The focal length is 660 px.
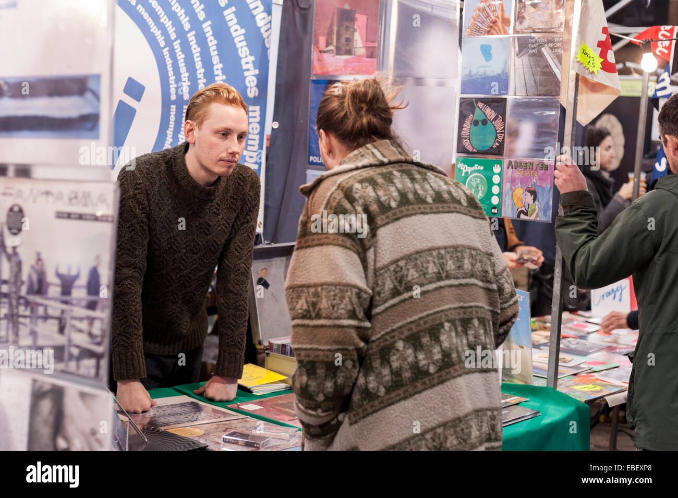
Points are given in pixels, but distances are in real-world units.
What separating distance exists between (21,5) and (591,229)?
1748mm

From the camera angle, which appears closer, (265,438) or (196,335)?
(265,438)

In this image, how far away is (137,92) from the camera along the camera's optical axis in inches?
127

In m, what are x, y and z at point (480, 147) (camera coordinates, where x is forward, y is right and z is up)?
(2.71, 0.58, 0.41)

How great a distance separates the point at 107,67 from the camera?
42.3 inches

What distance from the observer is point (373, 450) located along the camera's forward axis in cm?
140

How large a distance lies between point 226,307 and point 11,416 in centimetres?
126

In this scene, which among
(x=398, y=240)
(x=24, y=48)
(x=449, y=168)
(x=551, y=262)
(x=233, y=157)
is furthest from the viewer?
(x=551, y=262)

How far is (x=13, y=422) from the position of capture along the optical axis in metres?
1.11

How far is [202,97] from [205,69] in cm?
119

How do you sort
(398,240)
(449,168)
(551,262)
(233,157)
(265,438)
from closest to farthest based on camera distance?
1. (398,240)
2. (265,438)
3. (233,157)
4. (449,168)
5. (551,262)

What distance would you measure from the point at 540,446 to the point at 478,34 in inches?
63.0

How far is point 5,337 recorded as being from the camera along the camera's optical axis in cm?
109

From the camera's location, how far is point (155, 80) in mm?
3248

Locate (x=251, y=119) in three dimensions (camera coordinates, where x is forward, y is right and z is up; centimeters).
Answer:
(349, -46, 68)

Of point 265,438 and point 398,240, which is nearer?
point 398,240

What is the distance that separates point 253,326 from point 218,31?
1532mm

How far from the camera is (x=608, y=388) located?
2783 mm

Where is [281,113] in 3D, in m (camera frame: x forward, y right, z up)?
(3.64, -0.31, 0.75)

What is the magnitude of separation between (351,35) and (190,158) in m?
1.44

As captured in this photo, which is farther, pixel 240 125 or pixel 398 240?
pixel 240 125

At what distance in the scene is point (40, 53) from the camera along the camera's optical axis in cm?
109

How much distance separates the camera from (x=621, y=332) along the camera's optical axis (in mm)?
3867
